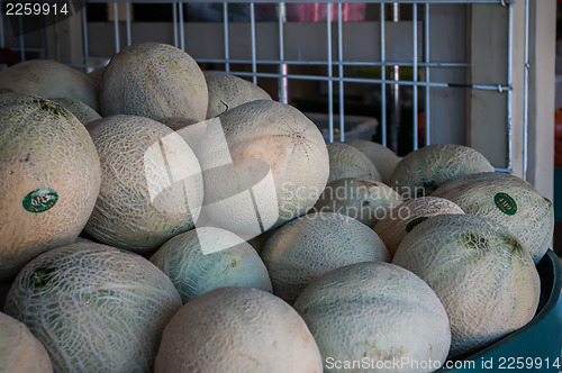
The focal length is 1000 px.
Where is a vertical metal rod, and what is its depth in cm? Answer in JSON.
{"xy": [415, 74], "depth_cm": 155.7}
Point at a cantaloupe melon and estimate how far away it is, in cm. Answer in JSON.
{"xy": [473, 276], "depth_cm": 101.1}
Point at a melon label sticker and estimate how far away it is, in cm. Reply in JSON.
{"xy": [39, 200], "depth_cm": 95.1}
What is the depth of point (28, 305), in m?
0.911
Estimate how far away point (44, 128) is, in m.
0.966
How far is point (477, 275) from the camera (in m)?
1.012
